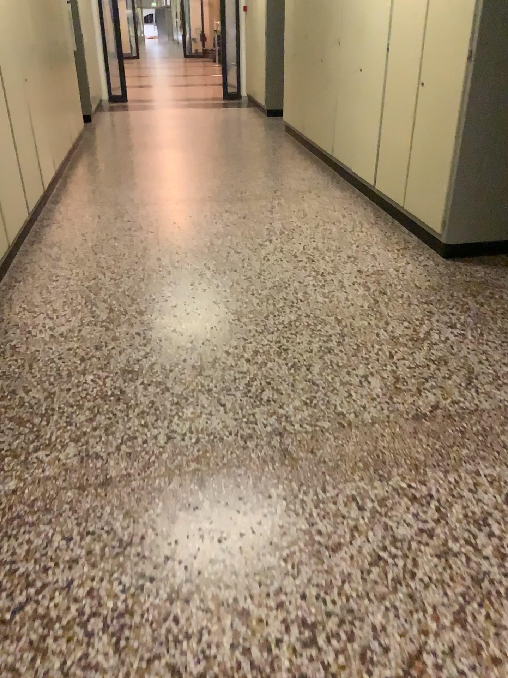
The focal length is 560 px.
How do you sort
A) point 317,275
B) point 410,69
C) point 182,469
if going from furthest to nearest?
point 410,69
point 317,275
point 182,469

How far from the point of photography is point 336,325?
279 cm

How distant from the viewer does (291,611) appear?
4.73 ft

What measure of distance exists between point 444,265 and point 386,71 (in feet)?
5.09

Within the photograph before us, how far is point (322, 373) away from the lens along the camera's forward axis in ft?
7.93

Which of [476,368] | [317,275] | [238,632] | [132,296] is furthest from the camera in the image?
[317,275]

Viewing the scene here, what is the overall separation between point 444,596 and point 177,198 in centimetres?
393

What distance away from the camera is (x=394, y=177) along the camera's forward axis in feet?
13.4

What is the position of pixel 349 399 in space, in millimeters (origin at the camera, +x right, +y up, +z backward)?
(385, -272, -2246)

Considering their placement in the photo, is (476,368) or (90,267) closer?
(476,368)

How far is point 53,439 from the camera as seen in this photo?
80.4 inches

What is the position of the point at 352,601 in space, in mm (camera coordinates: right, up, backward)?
(259, -704, -1470)

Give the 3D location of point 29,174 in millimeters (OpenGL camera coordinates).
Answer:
(-1589, 1112, -3996)

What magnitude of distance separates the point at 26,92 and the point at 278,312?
2.63 metres

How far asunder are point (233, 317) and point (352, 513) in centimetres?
137

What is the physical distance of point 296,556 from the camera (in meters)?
1.59

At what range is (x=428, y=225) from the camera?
361 centimetres

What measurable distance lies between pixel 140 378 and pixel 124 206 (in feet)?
8.45

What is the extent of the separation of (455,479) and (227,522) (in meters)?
0.76

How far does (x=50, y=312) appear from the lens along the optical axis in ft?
9.64

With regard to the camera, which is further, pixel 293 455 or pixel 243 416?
pixel 243 416

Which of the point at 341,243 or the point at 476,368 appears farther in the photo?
the point at 341,243

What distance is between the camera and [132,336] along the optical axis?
271cm
